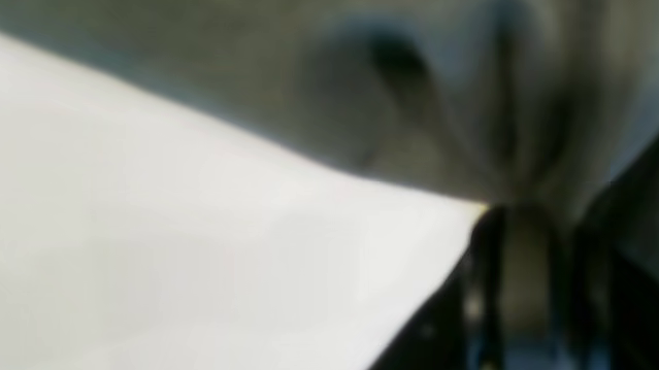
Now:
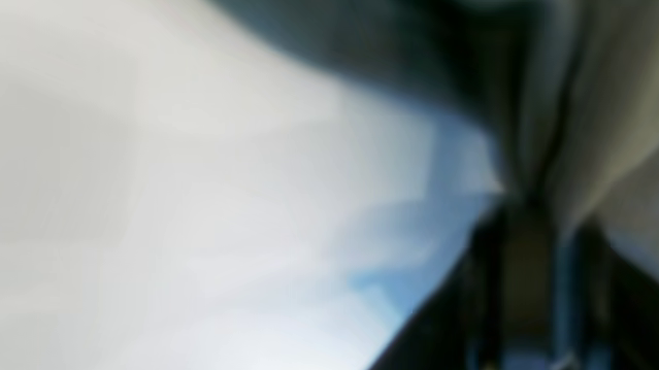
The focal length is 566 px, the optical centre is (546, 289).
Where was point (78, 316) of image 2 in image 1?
out of view
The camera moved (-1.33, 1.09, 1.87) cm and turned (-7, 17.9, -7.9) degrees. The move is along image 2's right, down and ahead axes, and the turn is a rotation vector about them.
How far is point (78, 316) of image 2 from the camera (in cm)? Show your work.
In image 1: out of view, so can't triangulate
Estimated depth ≈ 10.3 cm
